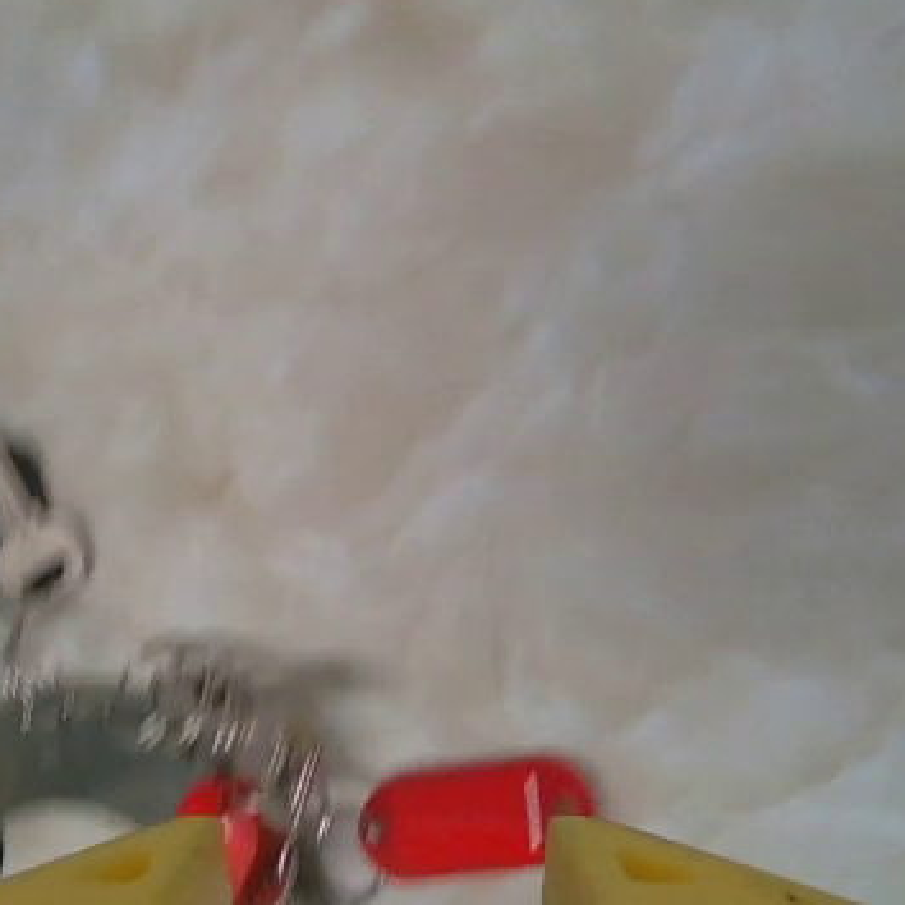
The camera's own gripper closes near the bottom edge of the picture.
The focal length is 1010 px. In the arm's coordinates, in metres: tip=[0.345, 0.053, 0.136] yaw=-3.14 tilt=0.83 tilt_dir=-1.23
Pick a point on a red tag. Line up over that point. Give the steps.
Red tag: pixel (451, 819)
Spot straight below the gripper: (589, 842)
Error right in the image ~ -0.027 m
Error up in the image ~ 0.004 m
Image right, in the arm's axes = (cos(yaw), sin(yaw)) = (cos(-3.14), sin(-3.14)) = (-1.000, -0.002)
Image up, in the arm's axes = (-sin(yaw), cos(yaw)) = (0.002, -1.000)
Move = error right * image right + error up * image up = -0.027 * (-1.000, -0.002) + 0.004 * (0.002, -1.000) = (0.027, -0.004) m
Target = tip + move = (0.345, 0.053) + (0.027, -0.004) = (0.372, 0.049) m
Distance to move = sqrt(0.027**2 + (-0.004)**2) = 0.027 m
Already lined up (within 0.02 m)? 0.027 >= 0.02, so no
